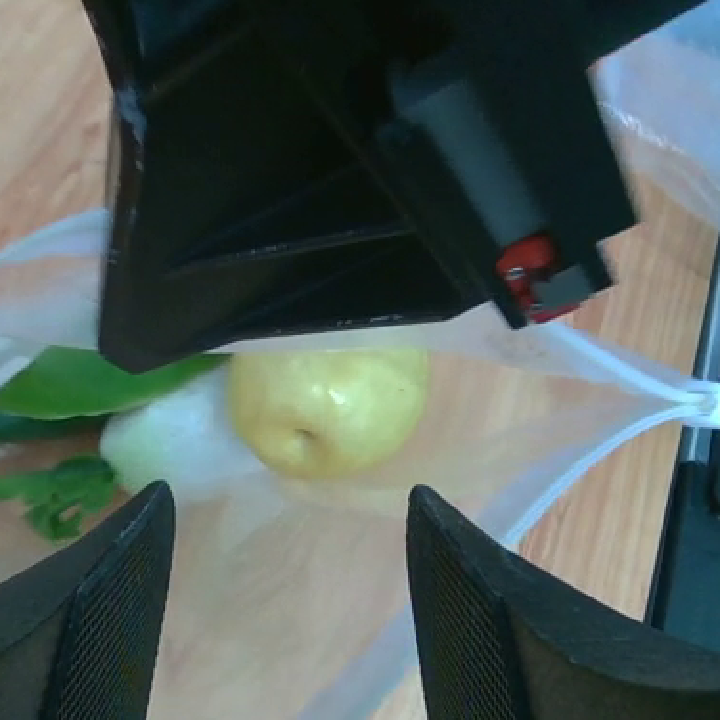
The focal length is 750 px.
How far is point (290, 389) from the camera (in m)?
0.250
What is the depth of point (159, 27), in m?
0.083
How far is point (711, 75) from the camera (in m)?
0.478
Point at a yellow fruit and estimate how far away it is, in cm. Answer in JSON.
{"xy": [316, 414], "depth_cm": 25.2}
